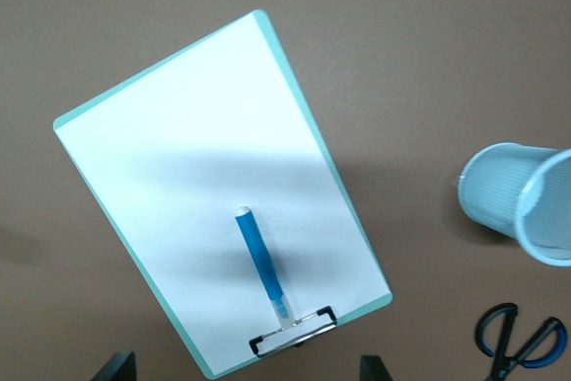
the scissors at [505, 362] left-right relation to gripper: right
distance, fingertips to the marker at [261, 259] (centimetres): 21.2
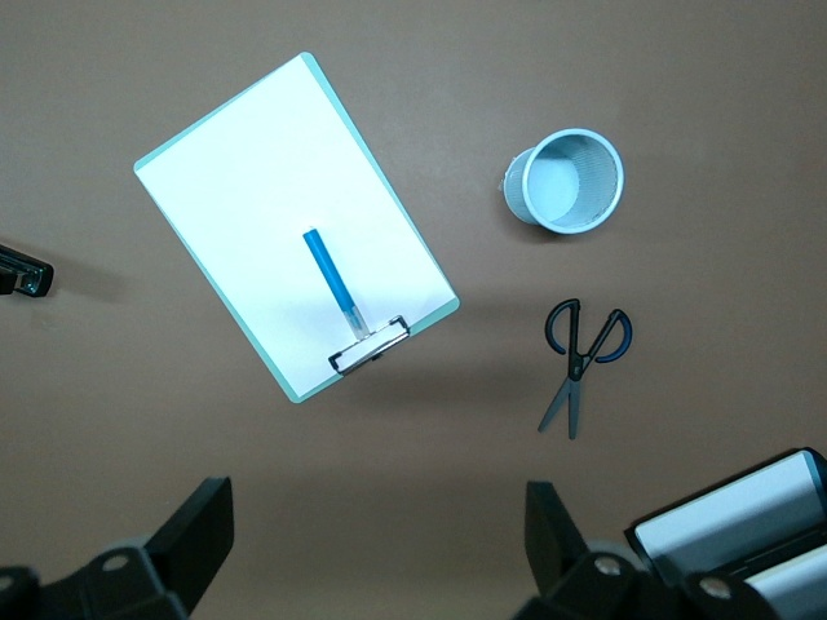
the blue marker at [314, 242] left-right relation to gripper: left
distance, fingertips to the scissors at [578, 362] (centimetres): 44.3
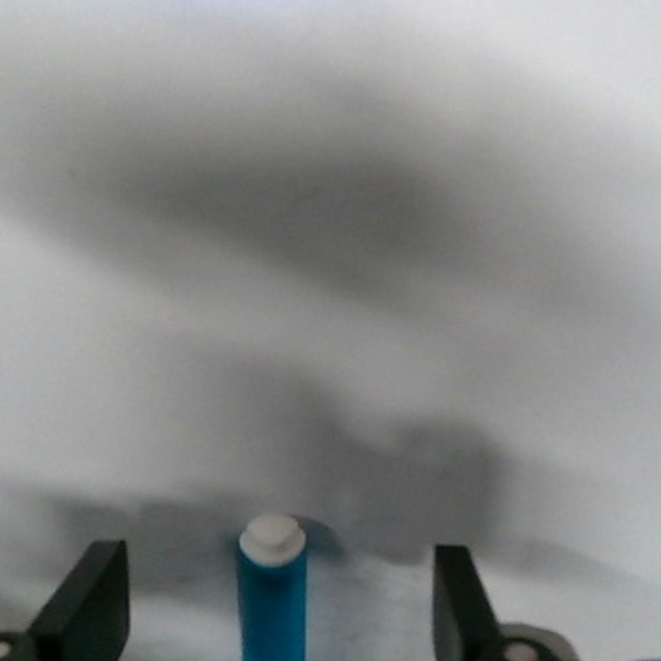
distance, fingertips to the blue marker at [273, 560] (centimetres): 0.5
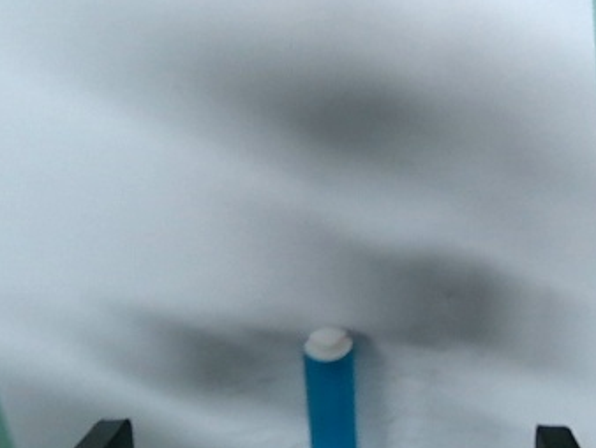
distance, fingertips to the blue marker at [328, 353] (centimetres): 5.2
